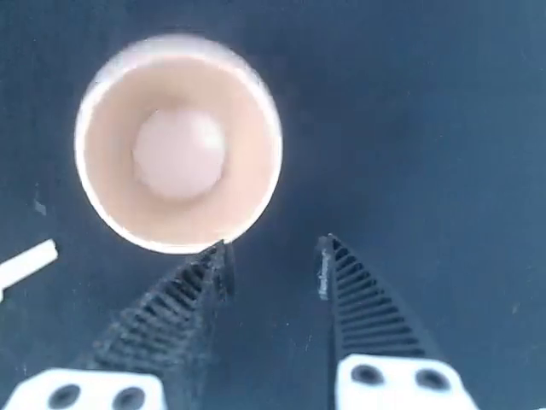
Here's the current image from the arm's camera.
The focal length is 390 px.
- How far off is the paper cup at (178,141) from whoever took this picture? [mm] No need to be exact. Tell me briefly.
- Somewhere near 248 mm.
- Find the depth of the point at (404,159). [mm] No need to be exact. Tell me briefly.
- Around 296 mm.
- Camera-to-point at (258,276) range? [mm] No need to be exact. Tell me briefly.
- About 275 mm from the camera.
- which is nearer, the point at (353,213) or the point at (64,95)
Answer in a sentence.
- I'd say the point at (64,95).
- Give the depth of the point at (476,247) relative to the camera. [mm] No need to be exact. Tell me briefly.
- Looks like 317 mm.
